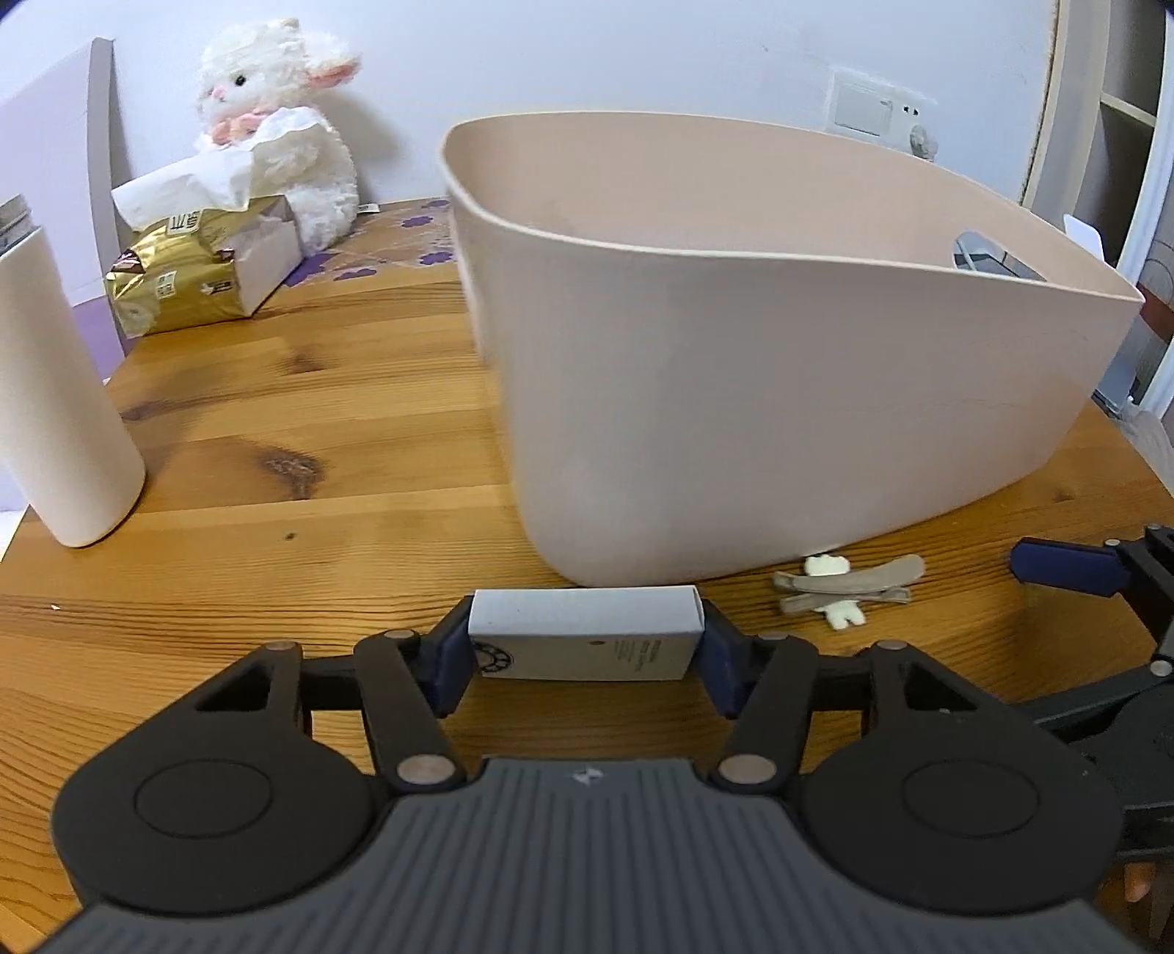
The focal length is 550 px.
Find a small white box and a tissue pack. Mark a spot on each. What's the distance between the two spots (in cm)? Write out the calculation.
Small white box: at (584, 635), depth ~ 12.5 cm
Tissue pack: at (199, 272), depth ~ 28.1 cm
Difference across the image ~ 31.6 cm
Depth difference = 28.1 - 12.5 = 15.6 cm
Distance = sqrt(difference across the image**2 + depth difference**2) = sqrt(31.6**2 + 15.6**2) = 35.2 cm
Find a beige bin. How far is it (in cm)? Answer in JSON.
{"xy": [771, 412], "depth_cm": 11.3}
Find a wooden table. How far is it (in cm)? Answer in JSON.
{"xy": [294, 529], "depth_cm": 18.7}
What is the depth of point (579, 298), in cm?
9.1
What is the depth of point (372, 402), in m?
0.243
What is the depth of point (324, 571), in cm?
17.5
